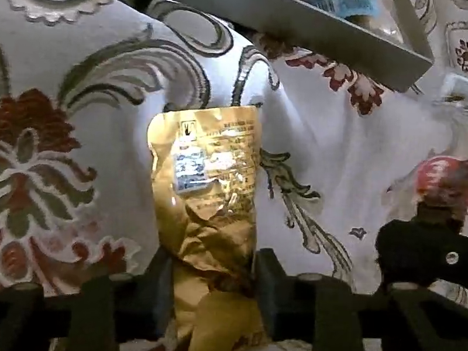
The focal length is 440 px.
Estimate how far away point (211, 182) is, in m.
0.143
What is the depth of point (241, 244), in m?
0.143
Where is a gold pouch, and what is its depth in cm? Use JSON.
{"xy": [206, 153], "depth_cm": 14.3}
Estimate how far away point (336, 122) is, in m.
0.238
